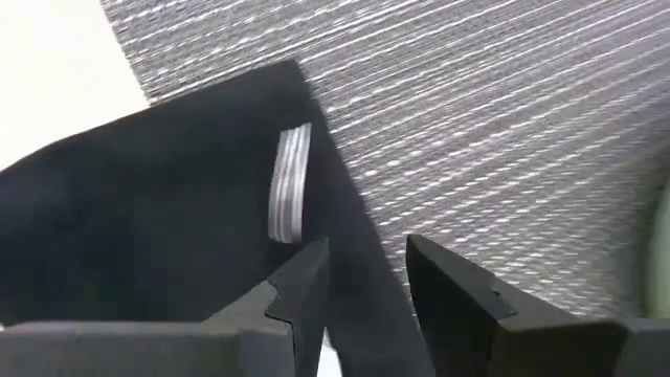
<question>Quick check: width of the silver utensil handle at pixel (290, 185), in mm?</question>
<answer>12 millimetres</answer>
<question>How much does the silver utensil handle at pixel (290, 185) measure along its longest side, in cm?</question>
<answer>4.3 centimetres</answer>
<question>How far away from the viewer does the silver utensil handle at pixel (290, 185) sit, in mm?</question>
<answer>128 millimetres</answer>
